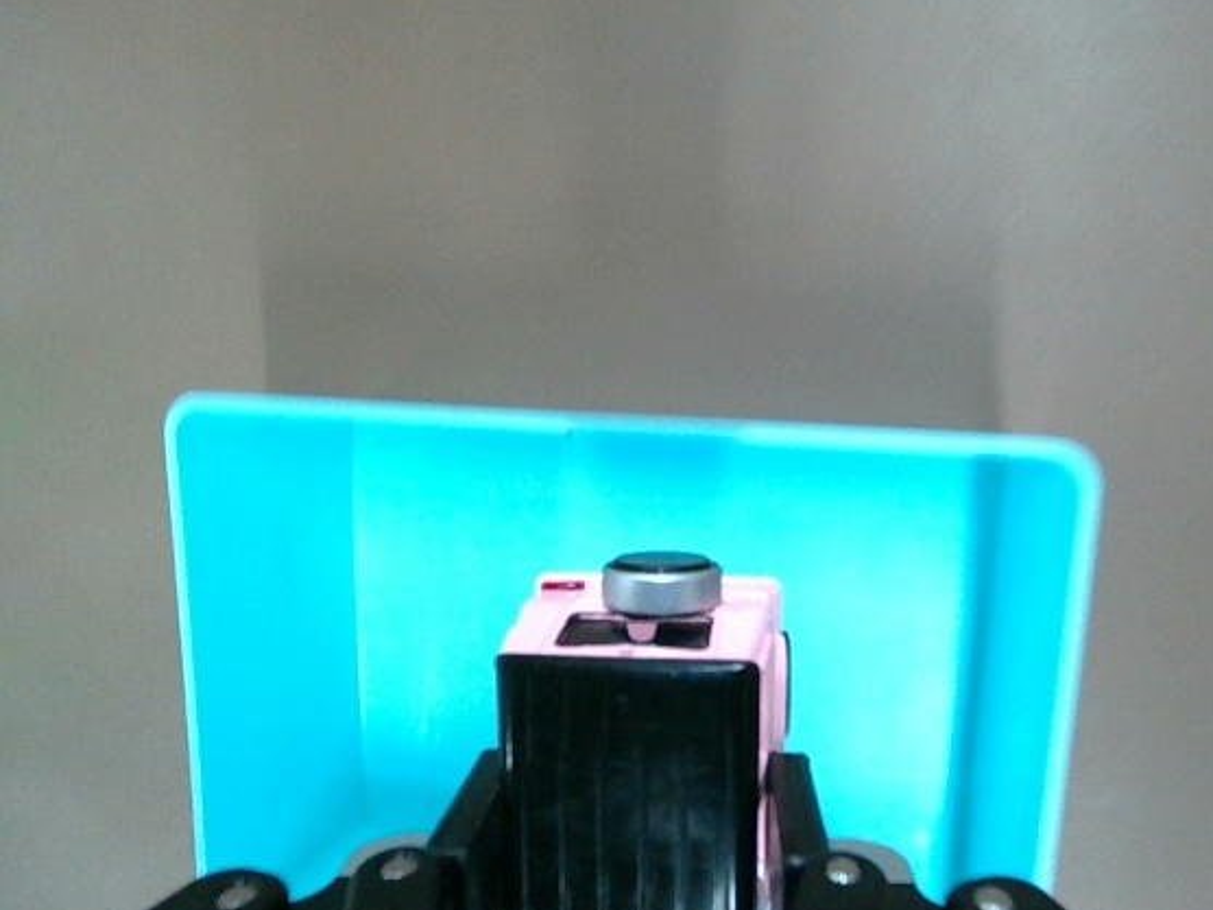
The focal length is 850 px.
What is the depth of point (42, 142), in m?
0.384
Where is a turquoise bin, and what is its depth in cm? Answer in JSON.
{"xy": [365, 542], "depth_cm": 38.9}
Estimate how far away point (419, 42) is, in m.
0.351
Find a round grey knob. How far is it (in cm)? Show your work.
Position in the image: (646, 581)
Endpoints: (603, 584), (721, 584)
Apparent span = 721 - 603 = 118 px
Physical span ≈ 2.0 cm
Depth = focal length · physical span / apparent span = 850 · 2.0 / 118 = 14.4 cm
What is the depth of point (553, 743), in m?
0.130
